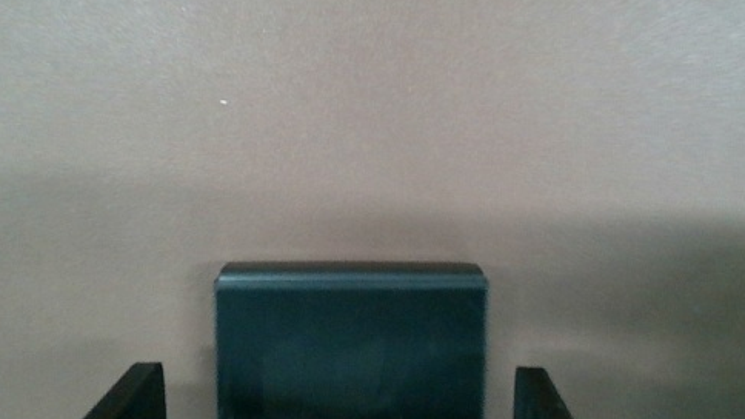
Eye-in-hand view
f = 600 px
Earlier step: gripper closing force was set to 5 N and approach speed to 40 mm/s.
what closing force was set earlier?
5 N

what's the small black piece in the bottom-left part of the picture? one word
Finger

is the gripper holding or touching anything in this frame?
No contact is visible; the tips look open with nothing pinched between them.

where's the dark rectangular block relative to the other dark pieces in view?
It sits between the two black gripper tips at the bottom of the picture.

